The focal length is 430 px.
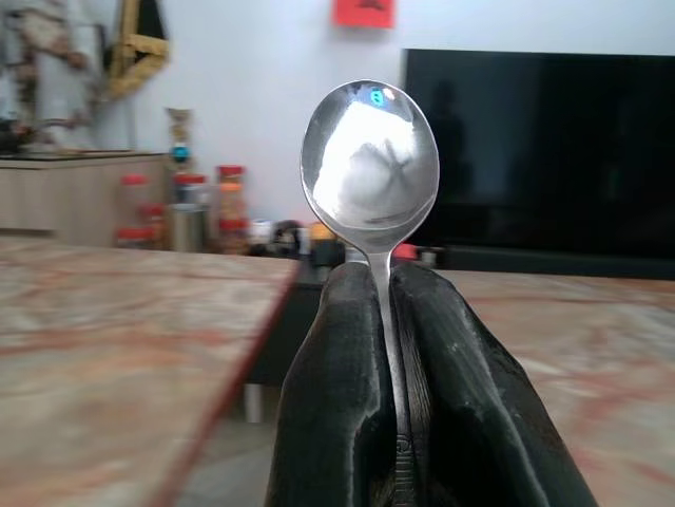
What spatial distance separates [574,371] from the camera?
463 mm

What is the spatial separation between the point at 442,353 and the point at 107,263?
90.7cm

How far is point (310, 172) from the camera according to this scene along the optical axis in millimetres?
121

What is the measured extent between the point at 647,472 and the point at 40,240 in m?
1.202

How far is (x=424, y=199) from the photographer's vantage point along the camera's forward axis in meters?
0.125

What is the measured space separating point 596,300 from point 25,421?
2.813ft

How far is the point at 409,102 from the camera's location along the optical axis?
12.7cm

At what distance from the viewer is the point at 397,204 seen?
0.121 meters

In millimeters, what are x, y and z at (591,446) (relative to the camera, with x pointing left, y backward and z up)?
(-209, -348, -161)

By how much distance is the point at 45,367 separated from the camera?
438 millimetres

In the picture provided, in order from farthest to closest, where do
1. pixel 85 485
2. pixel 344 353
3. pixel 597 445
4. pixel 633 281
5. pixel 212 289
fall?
pixel 633 281 > pixel 212 289 > pixel 597 445 > pixel 85 485 > pixel 344 353

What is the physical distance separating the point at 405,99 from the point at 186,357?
0.418m

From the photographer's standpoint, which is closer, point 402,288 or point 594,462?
point 402,288

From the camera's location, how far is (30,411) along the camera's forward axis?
37.1cm

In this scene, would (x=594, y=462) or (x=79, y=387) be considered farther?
(x=79, y=387)

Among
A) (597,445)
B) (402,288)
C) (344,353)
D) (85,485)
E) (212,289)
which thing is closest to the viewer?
(344,353)

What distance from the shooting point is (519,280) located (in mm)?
849

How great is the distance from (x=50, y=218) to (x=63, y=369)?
0.735 m

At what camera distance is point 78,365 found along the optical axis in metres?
0.442

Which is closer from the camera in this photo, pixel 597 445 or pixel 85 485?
pixel 85 485

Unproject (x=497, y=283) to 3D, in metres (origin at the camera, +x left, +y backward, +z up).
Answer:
(-0.313, -0.828, -0.067)

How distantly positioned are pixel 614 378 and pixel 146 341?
518 mm

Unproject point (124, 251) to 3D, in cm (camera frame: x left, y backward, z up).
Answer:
(44.0, -89.3, -0.6)
